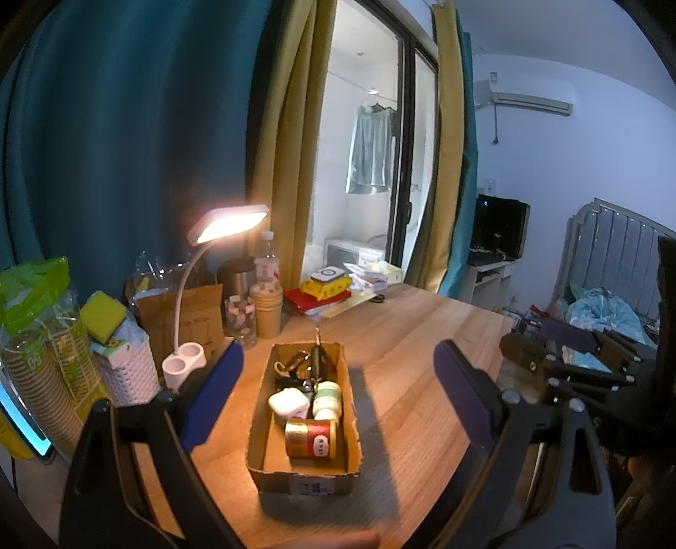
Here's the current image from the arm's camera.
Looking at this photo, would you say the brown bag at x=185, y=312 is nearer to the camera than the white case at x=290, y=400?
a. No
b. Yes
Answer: a
